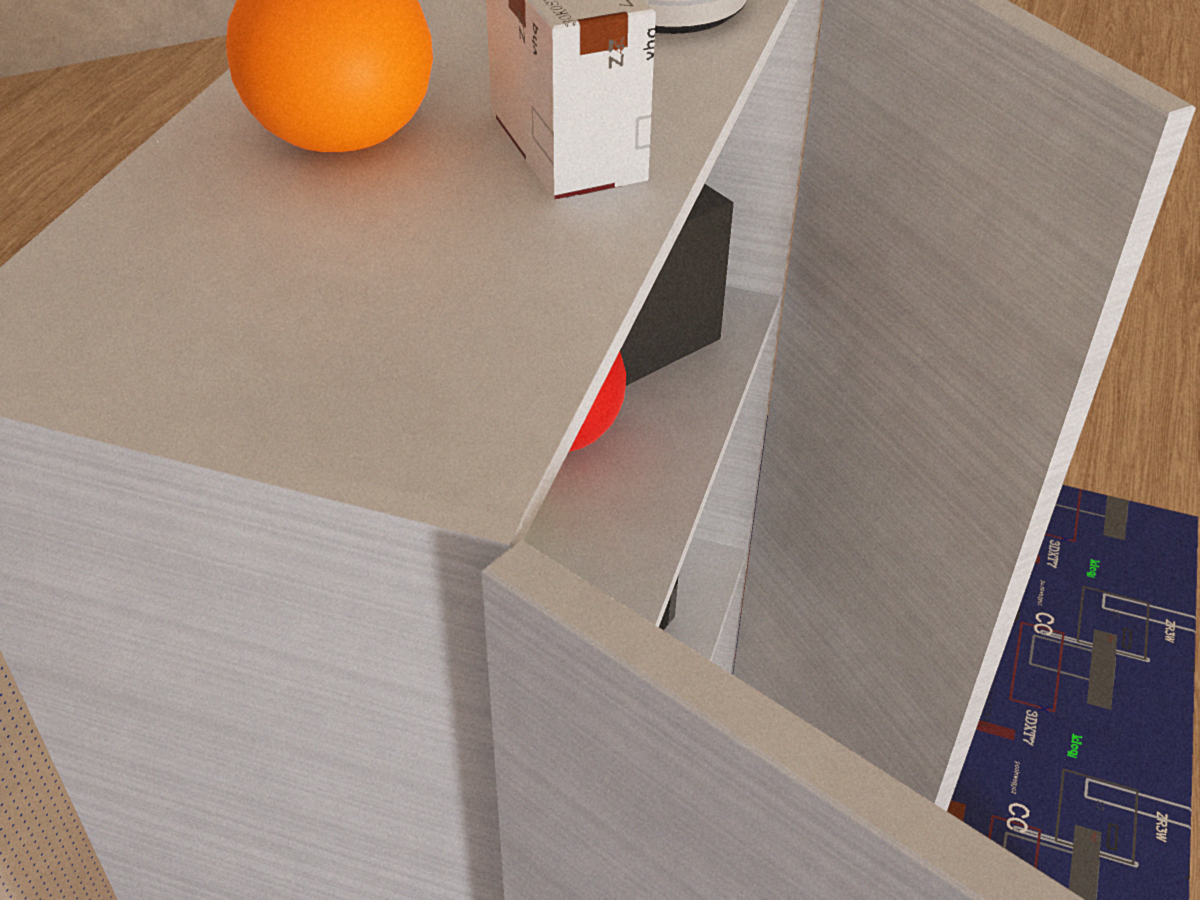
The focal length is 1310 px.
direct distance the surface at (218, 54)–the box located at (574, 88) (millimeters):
3519
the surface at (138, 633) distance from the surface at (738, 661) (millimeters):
646
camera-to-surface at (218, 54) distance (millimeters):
3625
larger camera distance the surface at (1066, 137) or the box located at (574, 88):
surface at (1066, 137)
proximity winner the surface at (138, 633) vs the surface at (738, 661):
surface at (138, 633)
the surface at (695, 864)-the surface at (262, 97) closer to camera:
surface at (695, 864)
